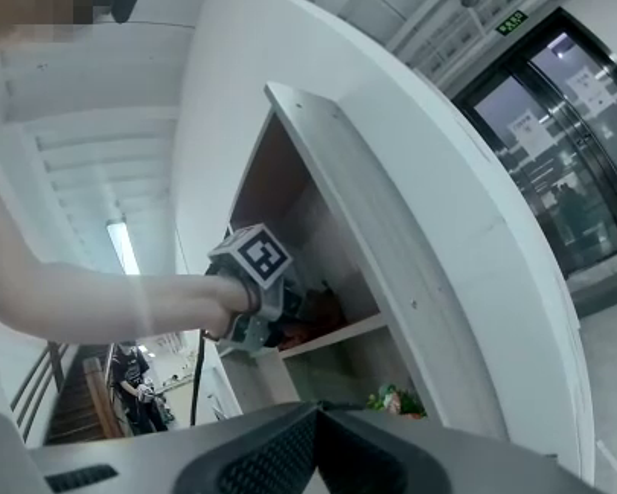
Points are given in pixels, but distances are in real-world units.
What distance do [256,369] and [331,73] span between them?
3.335 ft

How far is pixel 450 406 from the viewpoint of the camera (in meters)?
0.158

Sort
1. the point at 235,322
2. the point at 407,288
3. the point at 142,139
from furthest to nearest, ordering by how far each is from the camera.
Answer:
the point at 142,139 → the point at 235,322 → the point at 407,288

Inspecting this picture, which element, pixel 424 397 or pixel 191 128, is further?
pixel 191 128

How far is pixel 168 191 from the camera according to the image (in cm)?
229.5

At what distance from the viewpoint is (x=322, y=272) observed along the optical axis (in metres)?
0.461

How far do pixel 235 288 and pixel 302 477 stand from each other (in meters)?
0.219

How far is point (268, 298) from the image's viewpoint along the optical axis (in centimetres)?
27.3

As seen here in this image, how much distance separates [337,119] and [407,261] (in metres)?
0.239

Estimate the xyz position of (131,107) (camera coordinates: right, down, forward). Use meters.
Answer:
(-1.246, -1.040, 1.333)

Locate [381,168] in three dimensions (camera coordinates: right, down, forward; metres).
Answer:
(0.102, -0.113, 0.317)

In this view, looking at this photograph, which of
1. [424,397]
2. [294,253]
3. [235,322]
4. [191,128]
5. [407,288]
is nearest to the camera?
[424,397]

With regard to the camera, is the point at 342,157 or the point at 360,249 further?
the point at 342,157

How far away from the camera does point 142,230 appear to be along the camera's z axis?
8.397 ft

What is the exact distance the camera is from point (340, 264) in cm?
41.7

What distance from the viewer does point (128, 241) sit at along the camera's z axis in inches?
82.98

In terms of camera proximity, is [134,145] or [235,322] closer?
[235,322]

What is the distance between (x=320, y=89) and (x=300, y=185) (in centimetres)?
18.5

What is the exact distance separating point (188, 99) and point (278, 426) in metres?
1.712

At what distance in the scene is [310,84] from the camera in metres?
0.418

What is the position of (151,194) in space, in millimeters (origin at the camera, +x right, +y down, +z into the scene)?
(-1666, -607, 2223)

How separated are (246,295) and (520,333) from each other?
32.7 centimetres

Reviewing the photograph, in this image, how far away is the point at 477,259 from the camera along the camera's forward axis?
0.229 meters
